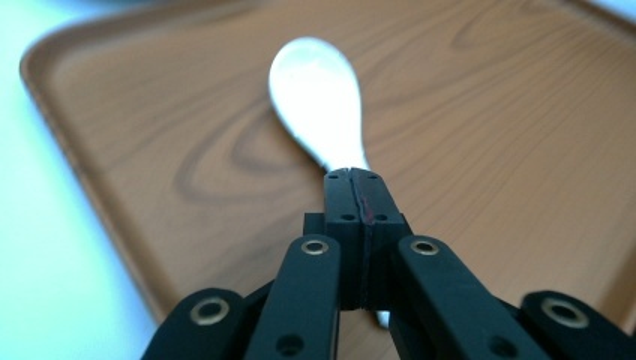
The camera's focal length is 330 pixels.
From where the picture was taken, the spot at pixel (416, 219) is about 14 centimetres away.
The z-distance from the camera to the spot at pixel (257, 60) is 19 centimetres.
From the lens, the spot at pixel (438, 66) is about 21 centimetres away.
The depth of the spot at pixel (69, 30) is 17 centimetres.
